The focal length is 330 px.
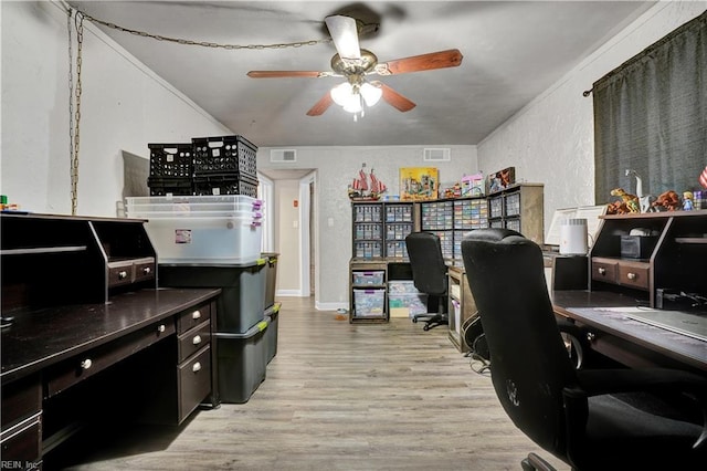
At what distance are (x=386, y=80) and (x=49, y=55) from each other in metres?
2.27

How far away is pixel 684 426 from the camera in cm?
104

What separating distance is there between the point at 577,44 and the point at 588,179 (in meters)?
0.99

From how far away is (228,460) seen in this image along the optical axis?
167cm

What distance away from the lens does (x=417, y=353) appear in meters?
3.18

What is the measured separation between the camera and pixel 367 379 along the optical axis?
2590 mm

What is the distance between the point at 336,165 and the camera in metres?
5.05

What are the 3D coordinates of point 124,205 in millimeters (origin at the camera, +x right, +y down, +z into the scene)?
(-1718, -228, 2480)

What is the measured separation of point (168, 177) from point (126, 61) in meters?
0.92

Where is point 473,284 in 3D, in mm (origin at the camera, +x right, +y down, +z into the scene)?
(417, 171, 1151)

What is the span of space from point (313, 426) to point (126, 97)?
2.64 meters

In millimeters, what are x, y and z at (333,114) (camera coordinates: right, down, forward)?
(-227, -1341, 3670)

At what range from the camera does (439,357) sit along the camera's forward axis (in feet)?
10.0

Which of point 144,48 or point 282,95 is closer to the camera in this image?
point 144,48

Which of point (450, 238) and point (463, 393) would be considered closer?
point (463, 393)

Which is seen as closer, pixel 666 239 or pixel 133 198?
pixel 666 239

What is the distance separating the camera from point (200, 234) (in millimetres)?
2217

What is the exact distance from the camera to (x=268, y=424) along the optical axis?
1996 mm

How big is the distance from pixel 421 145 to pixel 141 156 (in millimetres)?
3702

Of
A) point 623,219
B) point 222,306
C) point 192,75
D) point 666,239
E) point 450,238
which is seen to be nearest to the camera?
point 666,239

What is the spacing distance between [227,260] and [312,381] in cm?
115

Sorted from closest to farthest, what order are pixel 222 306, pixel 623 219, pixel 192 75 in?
pixel 623 219, pixel 222 306, pixel 192 75

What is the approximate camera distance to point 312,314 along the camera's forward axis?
477 centimetres
